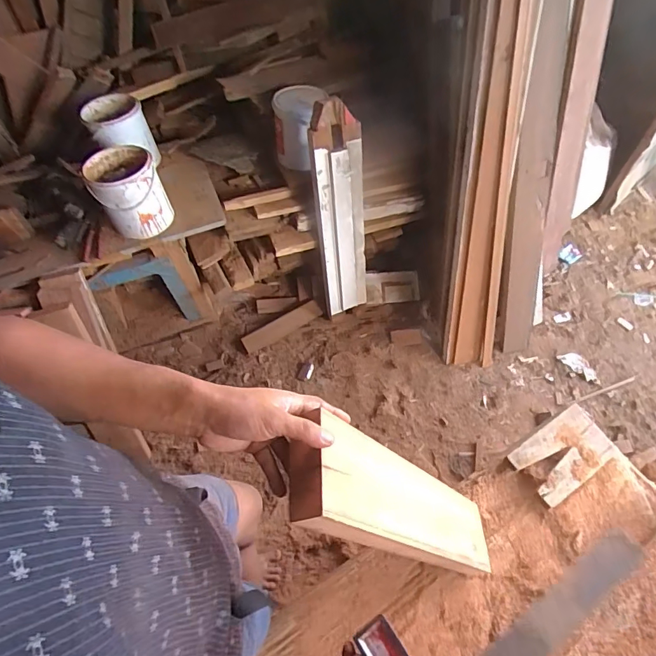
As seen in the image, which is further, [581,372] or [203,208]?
[581,372]

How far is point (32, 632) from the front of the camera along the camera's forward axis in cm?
21.7

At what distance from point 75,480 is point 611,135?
85.19 inches

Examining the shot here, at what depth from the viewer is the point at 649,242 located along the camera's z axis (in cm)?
201.9

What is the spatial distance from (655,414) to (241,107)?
180.8 centimetres

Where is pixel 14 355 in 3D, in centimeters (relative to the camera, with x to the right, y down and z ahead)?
(-29.7, 2.6, 41.8)

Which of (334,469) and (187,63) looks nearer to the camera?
(334,469)

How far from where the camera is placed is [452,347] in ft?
5.364

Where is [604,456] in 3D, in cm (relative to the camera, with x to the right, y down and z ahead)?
(54.8, 25.3, 87.2)

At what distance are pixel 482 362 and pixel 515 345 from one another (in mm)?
157

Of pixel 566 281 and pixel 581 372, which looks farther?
pixel 566 281

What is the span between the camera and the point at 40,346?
0.424 meters

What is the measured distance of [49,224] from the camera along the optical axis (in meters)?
1.288

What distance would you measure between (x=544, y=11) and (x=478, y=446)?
124.2 cm

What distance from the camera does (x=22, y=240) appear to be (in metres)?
1.274

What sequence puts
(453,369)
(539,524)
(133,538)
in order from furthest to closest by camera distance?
(453,369)
(539,524)
(133,538)

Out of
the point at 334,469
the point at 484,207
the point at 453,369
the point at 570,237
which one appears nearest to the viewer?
the point at 334,469

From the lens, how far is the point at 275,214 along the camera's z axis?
147.9 centimetres

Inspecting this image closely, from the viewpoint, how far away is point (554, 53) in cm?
117.6

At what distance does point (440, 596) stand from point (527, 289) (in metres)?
1.153

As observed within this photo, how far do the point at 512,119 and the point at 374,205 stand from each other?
1.718 ft

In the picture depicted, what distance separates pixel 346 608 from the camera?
726 mm

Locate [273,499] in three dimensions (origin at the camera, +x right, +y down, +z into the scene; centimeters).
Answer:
(-17.6, 54.9, 141.1)
